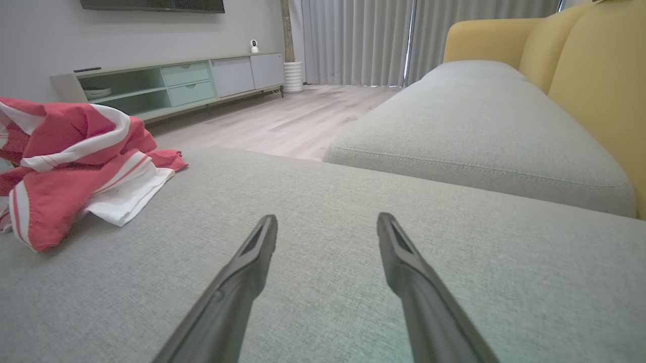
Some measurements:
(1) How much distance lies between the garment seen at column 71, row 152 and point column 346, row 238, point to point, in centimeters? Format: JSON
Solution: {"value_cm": 29.8}
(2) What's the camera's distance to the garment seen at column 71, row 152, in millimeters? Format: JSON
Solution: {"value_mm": 250}
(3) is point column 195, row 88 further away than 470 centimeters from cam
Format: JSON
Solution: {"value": false}
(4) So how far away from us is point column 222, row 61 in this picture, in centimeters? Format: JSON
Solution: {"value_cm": 221.9}
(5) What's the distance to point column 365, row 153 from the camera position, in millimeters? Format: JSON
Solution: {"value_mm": 512}
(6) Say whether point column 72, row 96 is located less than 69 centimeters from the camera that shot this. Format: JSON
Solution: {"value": false}
